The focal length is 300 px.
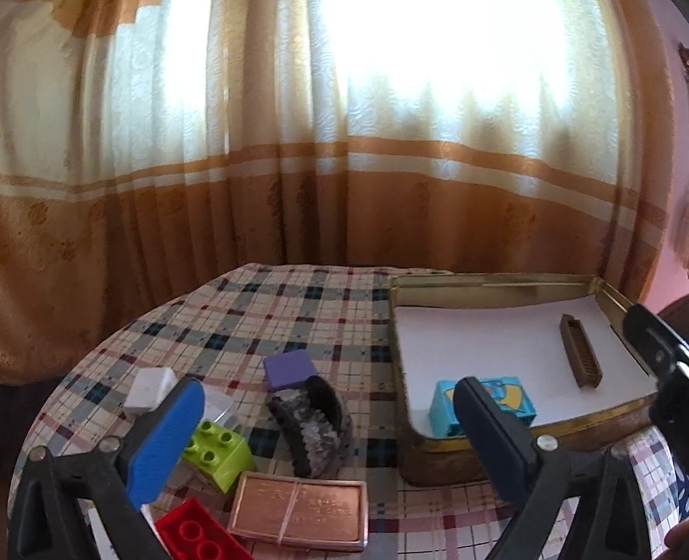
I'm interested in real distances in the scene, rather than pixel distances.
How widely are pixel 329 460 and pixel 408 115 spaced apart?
0.57m

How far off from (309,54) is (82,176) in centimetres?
93.6

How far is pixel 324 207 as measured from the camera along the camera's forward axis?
0.60 meters

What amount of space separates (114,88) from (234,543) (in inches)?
53.02

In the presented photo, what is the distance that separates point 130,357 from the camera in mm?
238

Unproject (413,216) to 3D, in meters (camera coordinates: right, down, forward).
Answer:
(0.133, -0.121, 0.556)

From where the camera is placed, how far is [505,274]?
30.8cm

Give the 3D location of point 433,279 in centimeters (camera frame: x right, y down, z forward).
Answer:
(9.4, -0.1, 31.0)

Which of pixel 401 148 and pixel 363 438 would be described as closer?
pixel 363 438

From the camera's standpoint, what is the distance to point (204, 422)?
14.8 centimetres

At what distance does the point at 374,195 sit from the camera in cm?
54.7

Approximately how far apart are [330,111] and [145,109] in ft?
2.24

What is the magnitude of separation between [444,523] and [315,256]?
0.60 metres

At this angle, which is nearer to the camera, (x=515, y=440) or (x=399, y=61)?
(x=515, y=440)

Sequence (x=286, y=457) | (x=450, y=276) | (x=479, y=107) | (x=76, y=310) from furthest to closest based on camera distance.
(x=76, y=310)
(x=479, y=107)
(x=450, y=276)
(x=286, y=457)

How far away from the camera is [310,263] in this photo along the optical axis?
0.69 meters

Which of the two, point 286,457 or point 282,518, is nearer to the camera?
point 282,518

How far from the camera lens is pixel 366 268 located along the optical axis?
42.8cm

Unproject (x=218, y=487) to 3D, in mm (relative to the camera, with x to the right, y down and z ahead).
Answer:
(-69, 115, 127)

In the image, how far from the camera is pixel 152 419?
0.230 ft

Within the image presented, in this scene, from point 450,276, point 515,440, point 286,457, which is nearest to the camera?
point 515,440

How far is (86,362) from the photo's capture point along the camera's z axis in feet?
0.72

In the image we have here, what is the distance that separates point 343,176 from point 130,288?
1.02m
